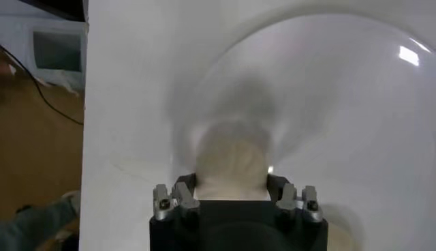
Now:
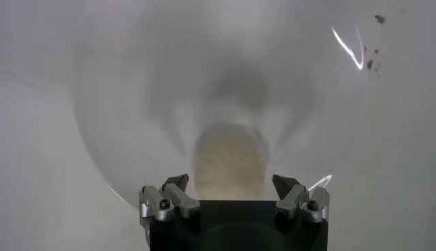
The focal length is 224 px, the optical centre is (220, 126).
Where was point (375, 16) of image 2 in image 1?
out of view
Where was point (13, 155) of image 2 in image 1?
[122, 236]
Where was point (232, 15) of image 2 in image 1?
[316, 94]
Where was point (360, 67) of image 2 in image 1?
out of view
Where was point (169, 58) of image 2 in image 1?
[255, 142]
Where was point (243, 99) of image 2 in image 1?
[331, 175]
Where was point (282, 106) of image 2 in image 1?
[375, 180]
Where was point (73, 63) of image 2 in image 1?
[169, 153]
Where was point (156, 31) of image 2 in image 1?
[242, 118]
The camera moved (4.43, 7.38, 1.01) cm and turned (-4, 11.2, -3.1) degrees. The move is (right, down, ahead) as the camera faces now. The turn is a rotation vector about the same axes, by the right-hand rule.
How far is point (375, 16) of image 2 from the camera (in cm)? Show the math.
Same point in image 1: out of view, so can't triangulate
Estimated depth ≈ 27.8 cm
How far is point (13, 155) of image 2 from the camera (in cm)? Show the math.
Same point in image 1: (122, 236)
Lens distortion: small
Without the rotation = (122, 236) rotated by (4, -11.2, 3.1) degrees = (62, 222)
Disparity in y = 222 − 155 = 67 px
Pixels from centre = 222 − 126 = 96 px
Depth = (focal length × move down − pixels from centre × move ahead) ÷ disparity = (224 × 7.38 − 96 × 1.01) ÷ 67 = (1653.12 − 96.96) ÷ 67 = 1556.16 ÷ 67 = 23.2 cm
